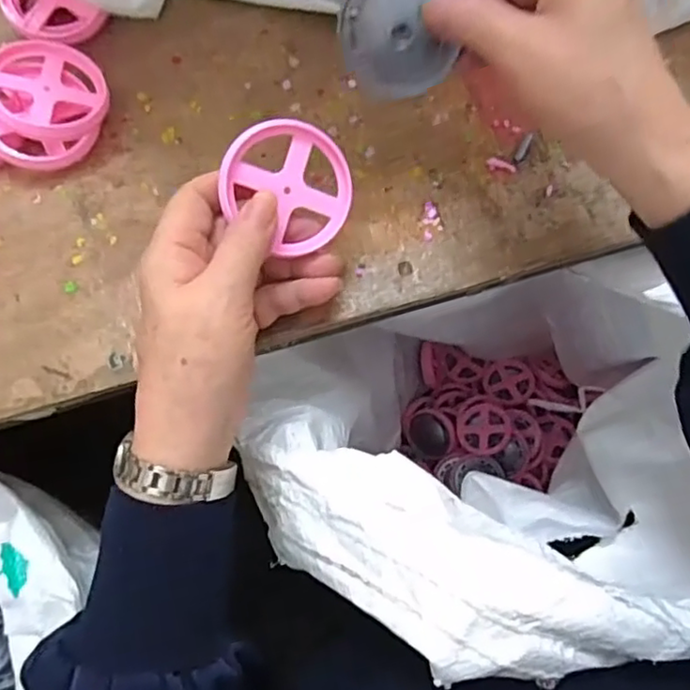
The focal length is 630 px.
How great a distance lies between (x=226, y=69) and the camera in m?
0.396

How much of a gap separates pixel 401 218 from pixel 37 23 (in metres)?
0.255

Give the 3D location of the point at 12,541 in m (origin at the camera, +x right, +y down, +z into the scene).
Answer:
(-0.203, 0.120, 0.387)

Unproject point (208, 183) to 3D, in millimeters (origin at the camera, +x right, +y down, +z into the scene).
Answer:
(-66, -78, 307)

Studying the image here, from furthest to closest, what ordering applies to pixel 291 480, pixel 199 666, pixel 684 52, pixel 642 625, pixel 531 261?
pixel 684 52
pixel 531 261
pixel 291 480
pixel 199 666
pixel 642 625

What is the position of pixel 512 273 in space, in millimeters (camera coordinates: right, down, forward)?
(95, -40, 357)

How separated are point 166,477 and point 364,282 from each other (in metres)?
0.152

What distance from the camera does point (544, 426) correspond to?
797 mm

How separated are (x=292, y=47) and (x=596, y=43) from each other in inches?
8.49

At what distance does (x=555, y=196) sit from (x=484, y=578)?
8.64 inches

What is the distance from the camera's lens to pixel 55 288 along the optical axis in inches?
14.02

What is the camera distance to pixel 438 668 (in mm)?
259

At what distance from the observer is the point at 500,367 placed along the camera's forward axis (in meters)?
0.834

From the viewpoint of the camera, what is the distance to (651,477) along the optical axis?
42.0 centimetres

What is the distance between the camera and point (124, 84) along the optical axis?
0.392 meters

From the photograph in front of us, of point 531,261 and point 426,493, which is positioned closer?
point 426,493

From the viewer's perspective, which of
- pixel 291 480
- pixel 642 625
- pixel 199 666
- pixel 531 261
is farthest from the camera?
pixel 531 261

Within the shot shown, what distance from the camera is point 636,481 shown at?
42.6 cm

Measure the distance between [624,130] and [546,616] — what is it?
199 mm

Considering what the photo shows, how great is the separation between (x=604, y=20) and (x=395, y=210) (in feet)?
0.492

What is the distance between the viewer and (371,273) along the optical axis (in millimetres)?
355

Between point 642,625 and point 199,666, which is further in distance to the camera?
point 199,666

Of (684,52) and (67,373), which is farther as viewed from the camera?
(684,52)
